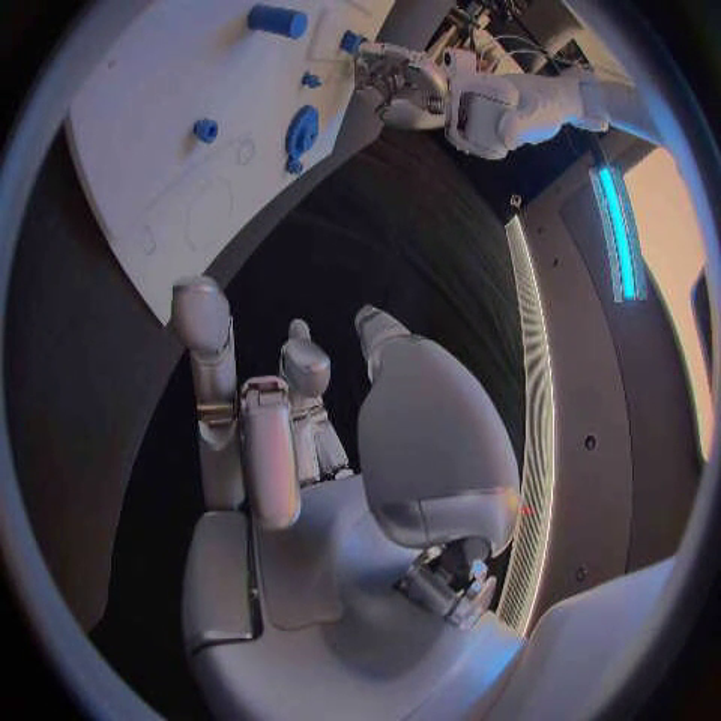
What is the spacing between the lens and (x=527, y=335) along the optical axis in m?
1.688

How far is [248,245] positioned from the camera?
281 mm

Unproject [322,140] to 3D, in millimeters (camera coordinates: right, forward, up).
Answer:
(-59, 268, 303)

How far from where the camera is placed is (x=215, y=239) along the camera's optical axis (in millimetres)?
180

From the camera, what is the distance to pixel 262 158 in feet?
0.563

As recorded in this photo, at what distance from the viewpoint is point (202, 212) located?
5.39 inches

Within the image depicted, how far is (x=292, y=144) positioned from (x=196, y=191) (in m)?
0.138

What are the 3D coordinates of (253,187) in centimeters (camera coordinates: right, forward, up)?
(-12.4, 19.1, 16.6)

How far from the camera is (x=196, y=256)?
6.34 inches

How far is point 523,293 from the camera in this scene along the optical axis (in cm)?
184.7

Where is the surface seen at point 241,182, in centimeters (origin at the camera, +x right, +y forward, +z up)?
(-12.5, 16.6, 15.4)

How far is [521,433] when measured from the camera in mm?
1384

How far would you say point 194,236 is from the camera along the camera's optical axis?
144 mm
